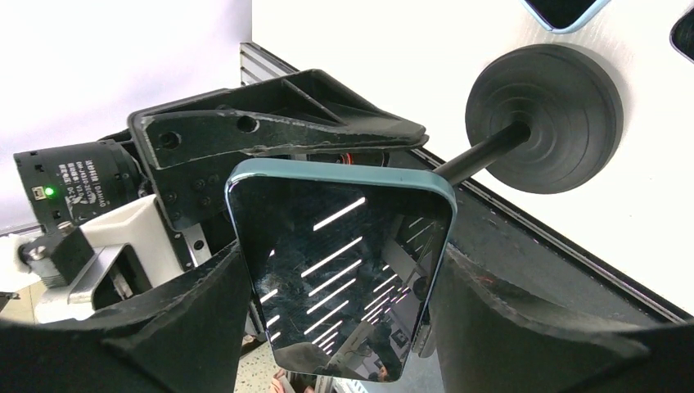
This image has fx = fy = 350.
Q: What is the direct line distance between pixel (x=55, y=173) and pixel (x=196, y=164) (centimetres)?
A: ~9.2 cm.
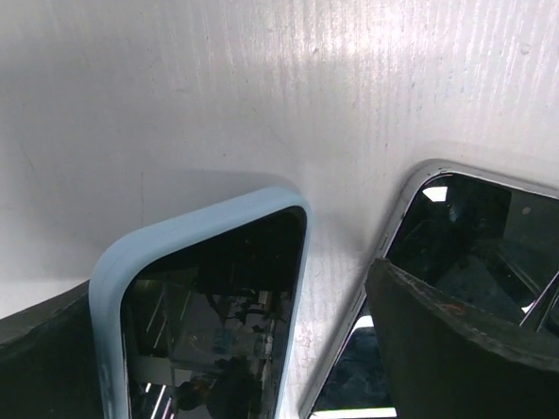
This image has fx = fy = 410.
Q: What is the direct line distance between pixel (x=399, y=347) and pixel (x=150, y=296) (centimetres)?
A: ~7.2 cm.
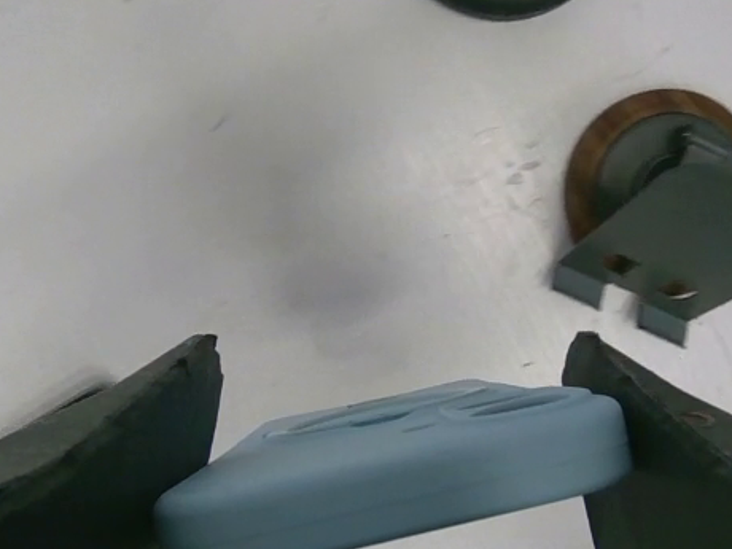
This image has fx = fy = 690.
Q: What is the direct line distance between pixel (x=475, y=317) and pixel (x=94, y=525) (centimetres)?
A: ~24.6 cm.
